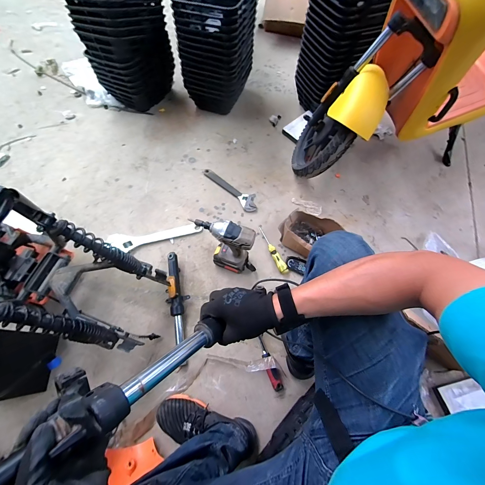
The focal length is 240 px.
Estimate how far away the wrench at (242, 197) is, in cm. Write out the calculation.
Edge pixels: (207, 169), (255, 212)
Actual size parallel to the image plane ≈ 27.8 cm
Size in pixels = √((255 - 207)² + (212 - 169)²) = 64 px
Depth = focal length × actual size / size in pixels = 240 × 27.8 / 64 = 104.2 cm
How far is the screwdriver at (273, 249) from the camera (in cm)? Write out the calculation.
Edge pixels: (261, 226), (285, 274)
Actual size parallel to the image plane ≈ 20.3 cm
Size in pixels = √((285 - 261)² + (274 - 226)²) = 54 px
Depth = focal length × actual size / size in pixels = 240 × 20.3 / 54 = 90.2 cm
